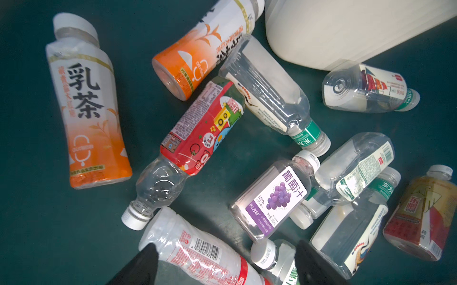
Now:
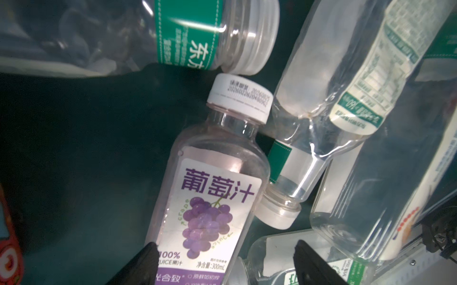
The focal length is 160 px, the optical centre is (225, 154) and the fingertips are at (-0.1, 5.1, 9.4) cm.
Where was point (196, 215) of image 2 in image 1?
[279, 190]
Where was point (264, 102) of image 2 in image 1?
[317, 165]
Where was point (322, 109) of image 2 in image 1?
[335, 179]
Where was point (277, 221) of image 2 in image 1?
[304, 219]
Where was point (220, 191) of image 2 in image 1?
[292, 186]
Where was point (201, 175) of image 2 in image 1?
[290, 175]
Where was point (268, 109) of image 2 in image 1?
[318, 168]
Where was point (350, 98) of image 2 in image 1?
[344, 182]
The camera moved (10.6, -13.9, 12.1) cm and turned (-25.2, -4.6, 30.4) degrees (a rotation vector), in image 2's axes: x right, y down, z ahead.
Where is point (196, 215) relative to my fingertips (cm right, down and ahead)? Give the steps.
Match in image 1: (279, 190)
Lens distortion: small
Without the rotation = (279, 190) rotated by (25.2, 4.6, -30.4) degrees = (288, 83)
Parallax in y = 83 - 215 = -132 px
Pixels from centre = 83 - 154 = -71 px
Depth = (focal length · move down - pixels from centre · move ahead) / parallax = (160 · (-13.9) - (-71) · 12.1) / (-132) = (-2224 - (-859.1)) / (-132) = -1364.9 / (-132) = 10.3 cm
Right of the camera ≈ -1.9 cm
Down from the camera ≈ 3.7 cm
From the fingertips = (right, down, depth) - fingertips = (-1.9, 3.7, 10.3) - (-0.1, 5.1, 9.4) = (-1.8, -1.4, 0.9) cm
If I closed now, would that point be between the fingertips? maybe
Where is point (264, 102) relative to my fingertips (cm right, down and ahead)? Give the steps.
Match in image 1: (317, 165)
Lens distortion: small
Without the rotation = (317, 165) rotated by (25.2, 4.6, -30.4) degrees = (321, 29)
Parallax in y = 29 - 102 = -73 px
Pixels from centre = 29 - 154 = -125 px
Depth = (focal length · move down - pixels from centre · move ahead) / parallax = (160 · (-13.9) - (-125) · 12.1) / (-73) = (-2224 - (-1512.5)) / (-73) = -711.5 / (-73) = 9.7 cm
Right of the camera ≈ 2.4 cm
Down from the camera ≈ -2.9 cm
From the fingertips = (right, down, depth) - fingertips = (2.4, -2.9, 9.7) - (-0.1, 5.1, 9.4) = (2.5, -8.0, 0.3) cm
If I closed now, would that point be between the fingertips? no
